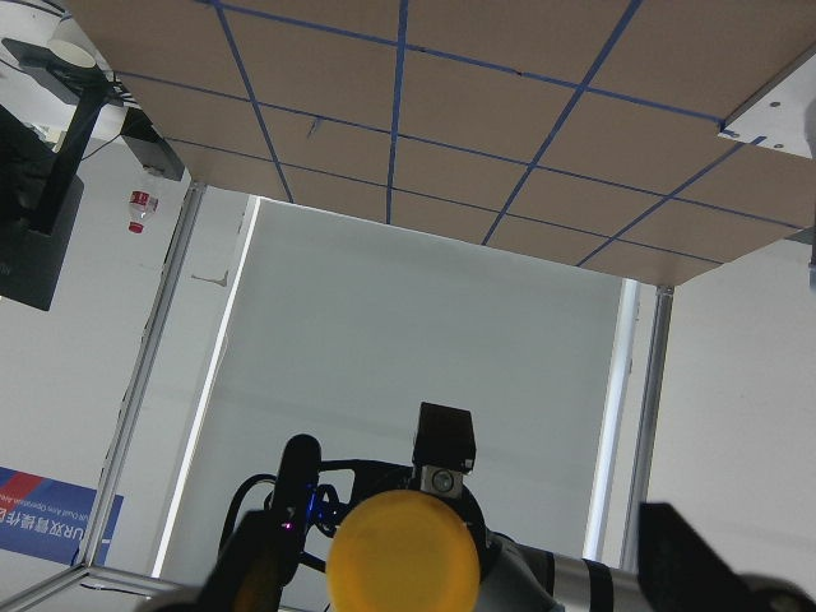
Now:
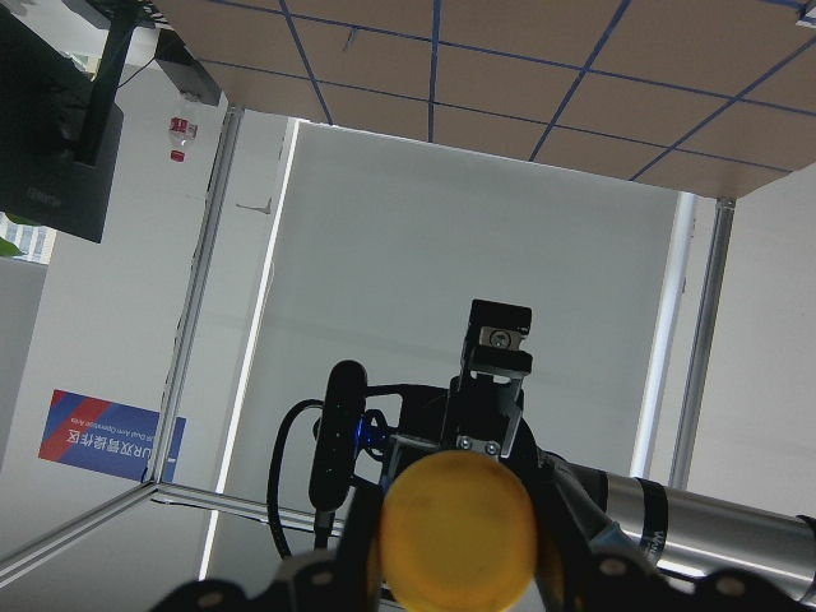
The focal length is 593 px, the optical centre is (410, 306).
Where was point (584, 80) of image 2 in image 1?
[532, 175]
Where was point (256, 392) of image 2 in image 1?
[201, 468]
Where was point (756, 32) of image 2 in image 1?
[684, 140]
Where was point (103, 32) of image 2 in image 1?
[71, 107]
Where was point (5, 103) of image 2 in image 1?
out of view
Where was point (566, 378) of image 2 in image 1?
[519, 457]
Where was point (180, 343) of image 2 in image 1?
[125, 417]
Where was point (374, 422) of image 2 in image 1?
[326, 498]
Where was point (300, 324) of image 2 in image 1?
[251, 398]
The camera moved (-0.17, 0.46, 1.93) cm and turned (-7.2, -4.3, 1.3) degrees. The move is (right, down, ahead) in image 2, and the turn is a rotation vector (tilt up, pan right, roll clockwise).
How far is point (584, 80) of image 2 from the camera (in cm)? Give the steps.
Same point in image 1: (532, 175)
Lens distortion: small
With the camera's turn undone = (532, 175) rotated by (7.2, 4.3, -1.3) degrees = (581, 87)
Parallax in y = 87 - 80 = 7 px, too small to triangulate
Estimated depth: about 97.0 cm
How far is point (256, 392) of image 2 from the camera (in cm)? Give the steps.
Same point in image 1: (201, 468)
Lens distortion: small
With the camera's turn undone = (201, 468) rotated by (7.2, 4.3, -1.3) degrees = (257, 391)
Parallax in x = 257 - 256 = 1 px, too small to triangulate
Estimated depth: about 239.5 cm
